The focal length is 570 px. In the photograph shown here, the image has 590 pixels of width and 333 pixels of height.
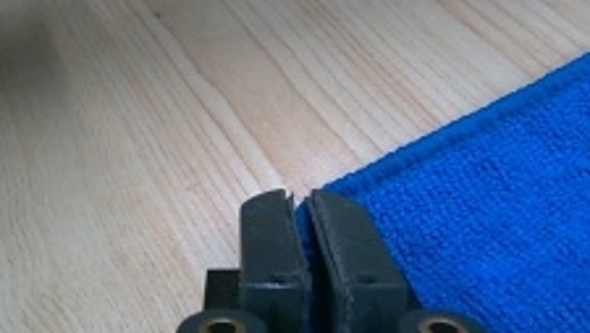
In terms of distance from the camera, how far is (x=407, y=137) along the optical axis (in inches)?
5.55

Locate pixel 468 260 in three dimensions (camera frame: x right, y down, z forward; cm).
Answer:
(3.0, 1.7, 10.3)

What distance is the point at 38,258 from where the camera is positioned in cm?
13.2

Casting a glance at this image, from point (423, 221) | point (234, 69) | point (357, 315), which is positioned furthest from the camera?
point (234, 69)

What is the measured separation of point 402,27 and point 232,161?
0.06 metres

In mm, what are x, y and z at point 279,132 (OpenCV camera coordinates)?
(-4, -9, 147)

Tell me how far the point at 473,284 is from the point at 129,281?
0.242ft

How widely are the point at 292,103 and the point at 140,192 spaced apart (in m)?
0.05

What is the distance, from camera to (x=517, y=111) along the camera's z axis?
13.0 cm

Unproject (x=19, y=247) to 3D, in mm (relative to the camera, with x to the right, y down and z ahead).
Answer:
(-68, 20, 134)

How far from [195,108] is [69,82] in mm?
41

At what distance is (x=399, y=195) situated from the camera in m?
0.12

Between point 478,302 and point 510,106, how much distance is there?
0.05m

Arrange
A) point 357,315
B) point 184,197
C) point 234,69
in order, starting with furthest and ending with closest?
point 234,69 → point 184,197 → point 357,315

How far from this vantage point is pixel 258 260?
0.08m

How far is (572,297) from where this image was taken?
9.7cm

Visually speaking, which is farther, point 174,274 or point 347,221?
point 174,274

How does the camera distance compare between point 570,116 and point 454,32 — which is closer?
point 570,116

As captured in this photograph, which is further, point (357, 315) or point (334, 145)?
point (334, 145)

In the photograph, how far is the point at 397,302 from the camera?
76mm

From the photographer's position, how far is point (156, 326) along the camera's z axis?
0.12 metres

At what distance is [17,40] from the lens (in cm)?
17.6
